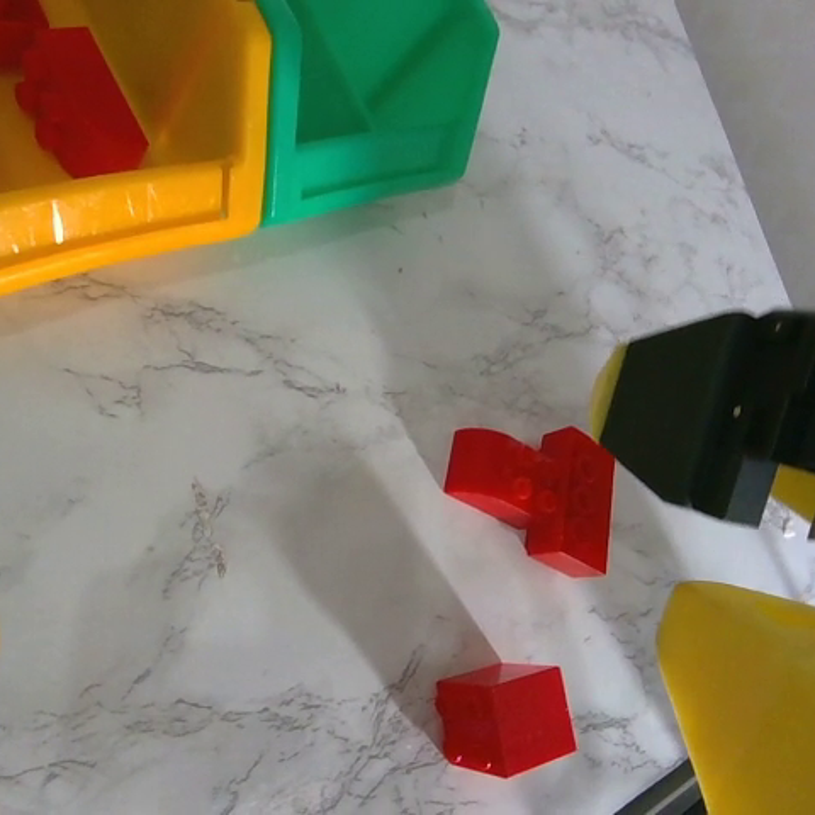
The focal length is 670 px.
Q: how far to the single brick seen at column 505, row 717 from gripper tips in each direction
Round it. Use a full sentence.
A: The end effector reaches the single brick seen at column 505, row 717 with its fingertips after moving 3in right, 6in down and 3in forward.
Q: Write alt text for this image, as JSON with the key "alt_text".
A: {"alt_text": "Red toy bricks on a marbled tabletop beside yellow and green bins, with a black and yellow gripper at the right edge"}
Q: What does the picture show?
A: A black and yellow gripper is over a white marbled surface with red toy bricks on it, near a yellow-orange bin holding more red bricks and a green bin.
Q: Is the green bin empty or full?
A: Empty, as far as visible
